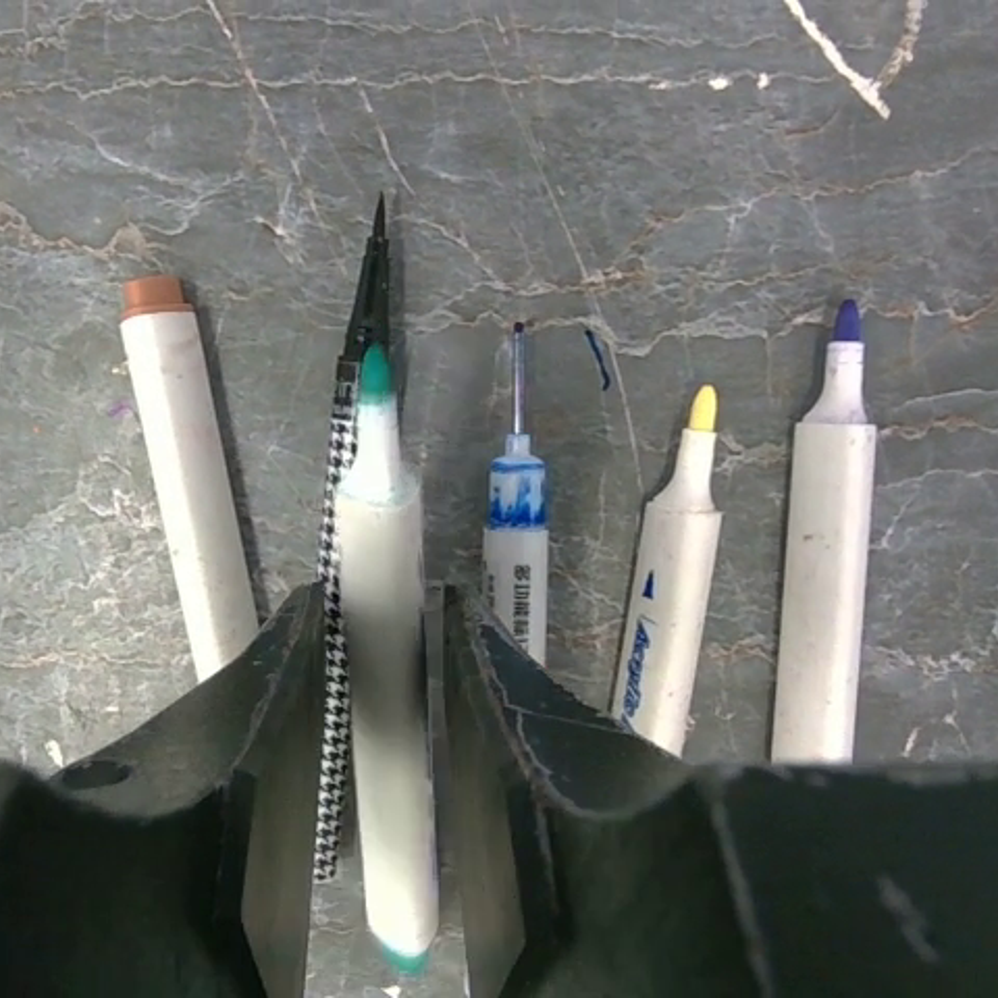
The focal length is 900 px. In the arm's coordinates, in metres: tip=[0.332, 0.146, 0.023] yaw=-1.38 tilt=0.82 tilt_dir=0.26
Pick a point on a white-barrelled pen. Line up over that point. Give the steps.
White-barrelled pen: pixel (836, 435)
Going straight down, the gripper lands at: (385, 602)
Gap right in the image ≈ 0.074 m
Gap up in the image ≈ 0.028 m
Image right, in the arm's axes = (cos(yaw), sin(yaw)) = (cos(-1.38), sin(-1.38)) = (0.190, -0.982)
Image up, in the arm's axes = (-sin(yaw), cos(yaw)) = (0.982, 0.190)
Move = gap right * image right + gap up * image up = 0.074 * (0.190, -0.982) + 0.028 * (0.982, 0.190) = (0.042, -0.067) m
Goal = tip + move = (0.332, 0.146) + (0.042, -0.067) = (0.374, 0.079) m
Length of the move = sqrt(0.042^2 + (-0.067)^2) = 0.079 m
Lined up before the move (within 0.02 m)? 0.079 >= 0.02, so no
